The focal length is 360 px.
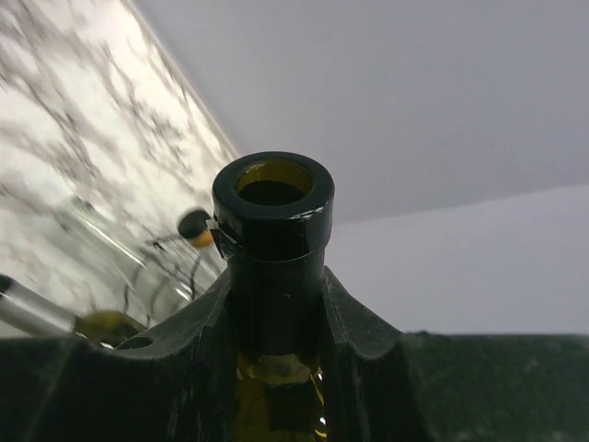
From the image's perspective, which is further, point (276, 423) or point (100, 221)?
point (100, 221)

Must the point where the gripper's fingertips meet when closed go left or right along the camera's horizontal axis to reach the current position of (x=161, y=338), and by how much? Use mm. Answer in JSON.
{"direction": "left", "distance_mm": 23}

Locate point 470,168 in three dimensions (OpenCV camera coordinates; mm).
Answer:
(292, -94, 605)

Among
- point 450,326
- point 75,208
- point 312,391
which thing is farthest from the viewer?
point 450,326

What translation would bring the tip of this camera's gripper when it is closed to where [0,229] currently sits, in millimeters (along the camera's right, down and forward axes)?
(-257, -14, 166)

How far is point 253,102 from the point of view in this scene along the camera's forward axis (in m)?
0.588

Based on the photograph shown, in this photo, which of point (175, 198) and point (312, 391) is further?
point (175, 198)

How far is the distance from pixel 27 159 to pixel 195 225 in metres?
0.194

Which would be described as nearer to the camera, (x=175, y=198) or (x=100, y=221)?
(x=100, y=221)

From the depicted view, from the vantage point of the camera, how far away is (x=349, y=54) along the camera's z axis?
502 millimetres

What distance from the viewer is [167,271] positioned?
46.5cm

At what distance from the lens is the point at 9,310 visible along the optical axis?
0.255m

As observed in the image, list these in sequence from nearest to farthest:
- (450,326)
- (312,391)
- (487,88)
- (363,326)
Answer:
(363,326), (312,391), (487,88), (450,326)

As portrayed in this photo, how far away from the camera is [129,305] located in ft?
1.363

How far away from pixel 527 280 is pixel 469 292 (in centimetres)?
8.2

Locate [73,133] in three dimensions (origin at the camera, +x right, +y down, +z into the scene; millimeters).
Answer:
(-244, -97, 388)

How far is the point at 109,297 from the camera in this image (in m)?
0.397

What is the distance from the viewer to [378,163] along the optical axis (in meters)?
0.637

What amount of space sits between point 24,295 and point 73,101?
231 mm

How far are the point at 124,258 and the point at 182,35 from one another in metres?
0.333

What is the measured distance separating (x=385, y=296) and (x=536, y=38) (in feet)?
1.386

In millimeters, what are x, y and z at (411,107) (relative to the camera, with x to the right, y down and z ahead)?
(173, -176, 544)

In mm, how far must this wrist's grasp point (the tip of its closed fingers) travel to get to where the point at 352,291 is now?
529

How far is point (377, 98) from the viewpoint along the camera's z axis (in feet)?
1.785

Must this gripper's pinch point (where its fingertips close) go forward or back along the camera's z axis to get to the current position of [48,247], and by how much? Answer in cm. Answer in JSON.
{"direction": "forward", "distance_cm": 19.9}

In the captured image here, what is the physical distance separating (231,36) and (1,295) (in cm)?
42.6

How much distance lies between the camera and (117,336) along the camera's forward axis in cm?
31.6
